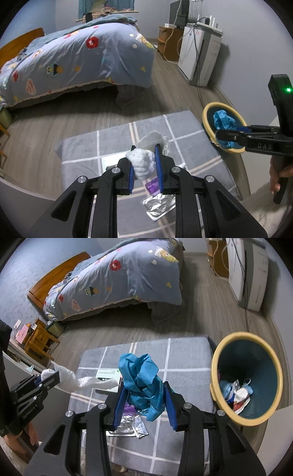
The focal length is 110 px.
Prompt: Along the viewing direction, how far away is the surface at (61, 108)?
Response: 0.733 metres

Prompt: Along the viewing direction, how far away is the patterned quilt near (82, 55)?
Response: 0.483 metres

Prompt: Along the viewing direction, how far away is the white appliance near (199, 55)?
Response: 0.772 metres

